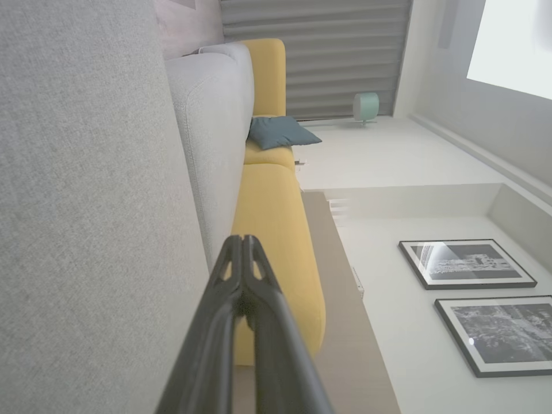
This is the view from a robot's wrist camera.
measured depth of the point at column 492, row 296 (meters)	1.54
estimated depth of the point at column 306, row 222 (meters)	1.30
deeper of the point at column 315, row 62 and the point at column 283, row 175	point at column 315, row 62
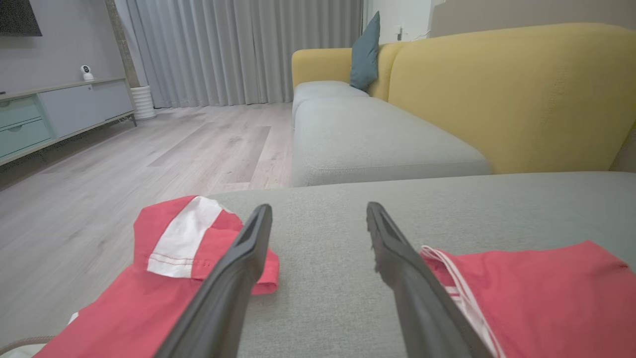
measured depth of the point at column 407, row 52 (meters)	1.31
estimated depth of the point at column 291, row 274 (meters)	0.28
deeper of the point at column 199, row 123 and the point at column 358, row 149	point at column 199, row 123
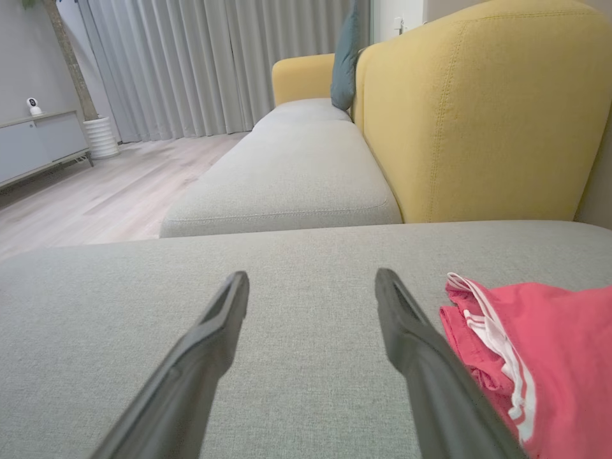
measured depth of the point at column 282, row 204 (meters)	0.69
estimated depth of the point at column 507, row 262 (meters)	0.37
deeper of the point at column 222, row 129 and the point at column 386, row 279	point at column 222, row 129
